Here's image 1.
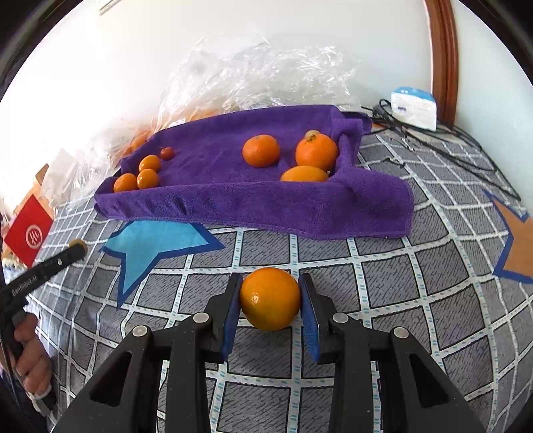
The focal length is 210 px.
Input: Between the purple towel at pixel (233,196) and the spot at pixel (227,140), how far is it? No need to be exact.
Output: Approx. 0.18 m.
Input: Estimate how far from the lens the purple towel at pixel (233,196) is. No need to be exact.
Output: Approx. 0.16 m.
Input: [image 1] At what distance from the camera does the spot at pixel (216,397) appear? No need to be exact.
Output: Approx. 0.08 m.
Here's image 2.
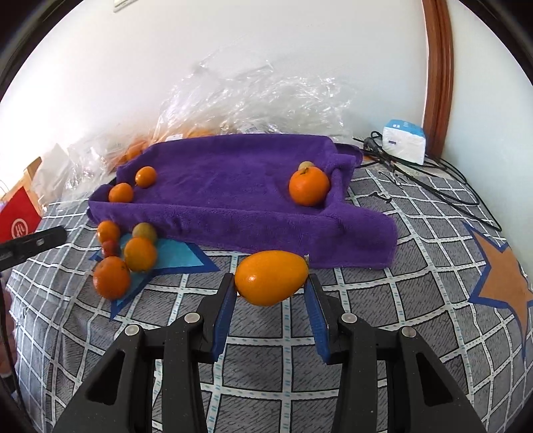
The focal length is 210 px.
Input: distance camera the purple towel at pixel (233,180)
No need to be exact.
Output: Approx. 0.27 m.
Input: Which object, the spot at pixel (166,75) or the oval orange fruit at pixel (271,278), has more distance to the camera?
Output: The spot at pixel (166,75).
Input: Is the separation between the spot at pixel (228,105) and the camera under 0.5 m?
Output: Yep.
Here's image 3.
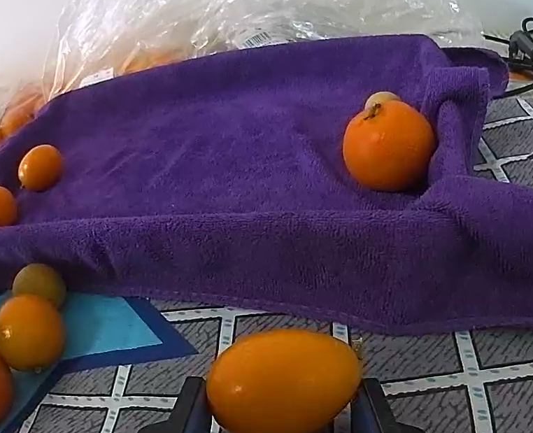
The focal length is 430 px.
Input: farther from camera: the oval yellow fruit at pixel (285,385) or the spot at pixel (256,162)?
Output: The spot at pixel (256,162).
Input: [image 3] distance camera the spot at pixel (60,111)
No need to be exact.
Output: Approx. 0.36 m.
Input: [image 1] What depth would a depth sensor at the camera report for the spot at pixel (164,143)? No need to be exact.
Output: Approx. 0.33 m.
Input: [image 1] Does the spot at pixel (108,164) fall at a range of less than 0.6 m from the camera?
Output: Yep.
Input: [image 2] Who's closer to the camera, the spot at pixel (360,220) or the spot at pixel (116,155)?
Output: The spot at pixel (360,220).
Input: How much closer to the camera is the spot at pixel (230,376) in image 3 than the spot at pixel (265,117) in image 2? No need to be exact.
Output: 0.25 m.
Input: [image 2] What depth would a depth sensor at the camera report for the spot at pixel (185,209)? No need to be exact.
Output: Approx. 0.17 m.
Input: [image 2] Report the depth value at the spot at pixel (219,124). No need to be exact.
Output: Approx. 0.39 m.
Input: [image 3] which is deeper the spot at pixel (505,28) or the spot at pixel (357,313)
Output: The spot at pixel (505,28).
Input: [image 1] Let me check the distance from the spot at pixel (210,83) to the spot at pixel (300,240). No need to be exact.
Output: Approx. 0.40 m.
